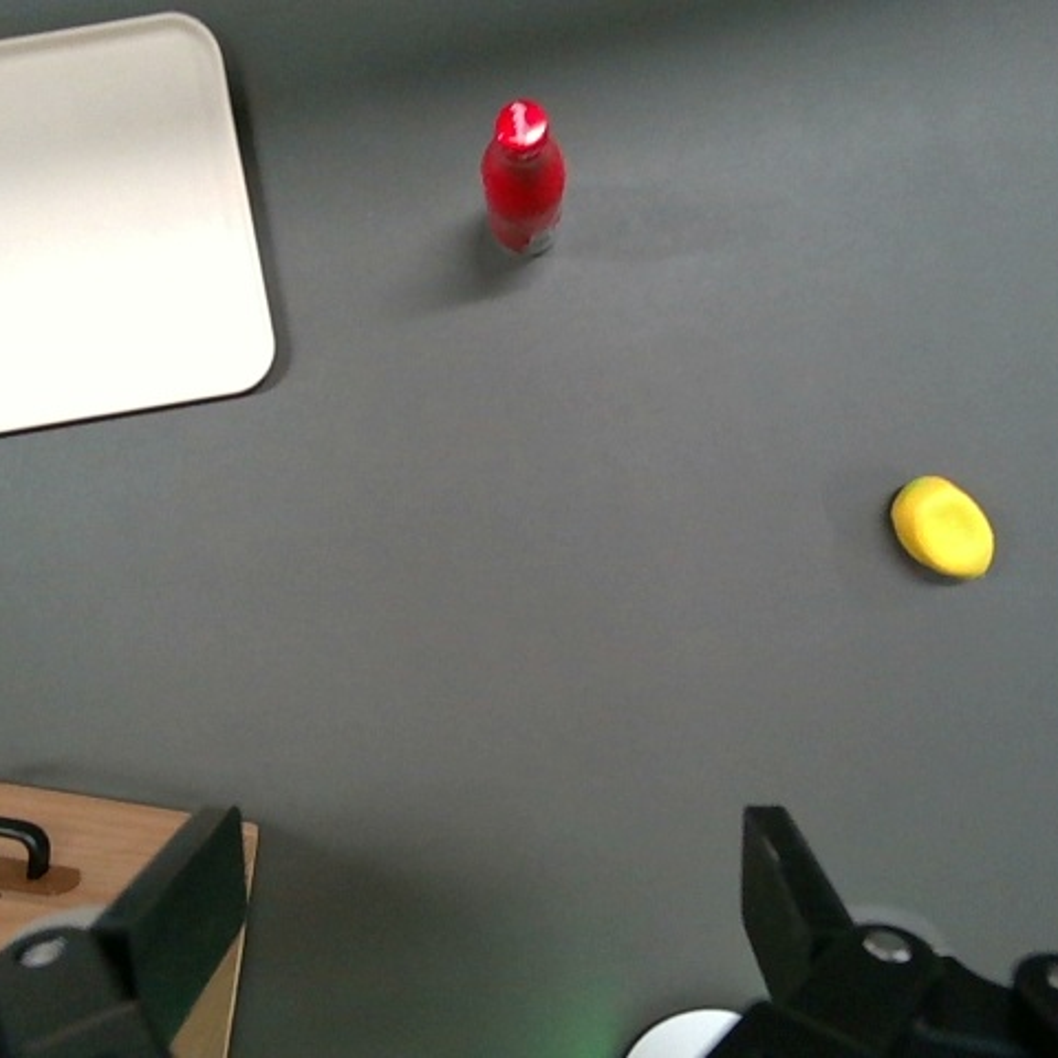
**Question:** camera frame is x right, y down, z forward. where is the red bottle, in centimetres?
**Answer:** (-0.7, -19.8, 45.8)

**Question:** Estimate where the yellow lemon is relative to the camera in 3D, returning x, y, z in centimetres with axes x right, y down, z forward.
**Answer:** (29.1, -0.5, 61.1)

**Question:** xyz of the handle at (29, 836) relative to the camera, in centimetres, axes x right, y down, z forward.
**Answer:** (-31.9, 19.3, 52.9)

